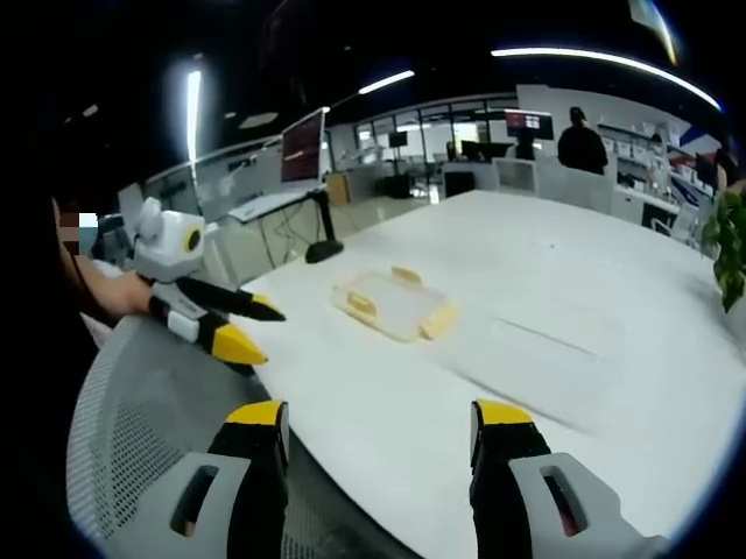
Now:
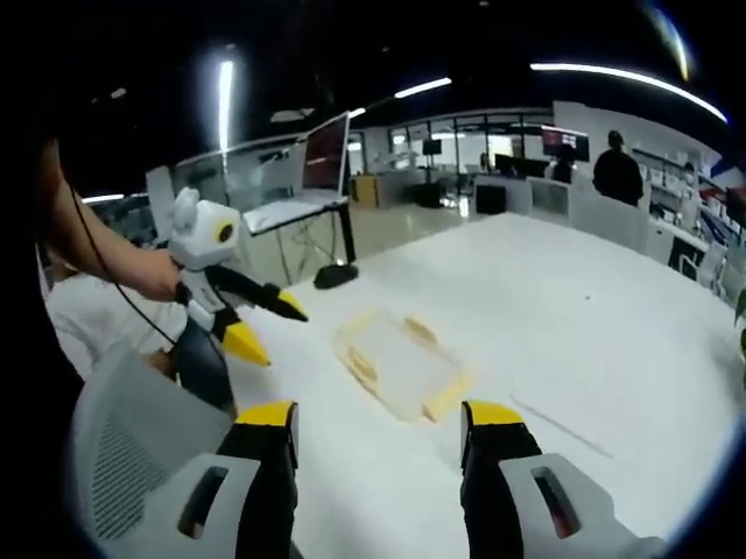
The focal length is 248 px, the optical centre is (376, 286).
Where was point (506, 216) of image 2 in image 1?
[475, 192]
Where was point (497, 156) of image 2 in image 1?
[463, 143]
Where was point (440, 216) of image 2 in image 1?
[410, 205]
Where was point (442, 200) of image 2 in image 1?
[412, 191]
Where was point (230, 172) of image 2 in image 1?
[199, 184]
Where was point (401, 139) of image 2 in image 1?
[367, 134]
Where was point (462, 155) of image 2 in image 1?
[428, 145]
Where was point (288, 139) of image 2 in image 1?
[257, 144]
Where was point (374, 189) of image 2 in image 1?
[344, 185]
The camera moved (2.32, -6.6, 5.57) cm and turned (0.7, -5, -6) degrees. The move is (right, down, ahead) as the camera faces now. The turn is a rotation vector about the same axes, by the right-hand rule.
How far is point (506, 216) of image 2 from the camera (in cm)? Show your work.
Match in image 1: (475, 192)
Lens distortion: too large to triangulate
Depth: about 97.2 cm
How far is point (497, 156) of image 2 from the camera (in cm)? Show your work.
Match in image 1: (463, 143)
Lens distortion: too large to triangulate
Depth: about 381.1 cm
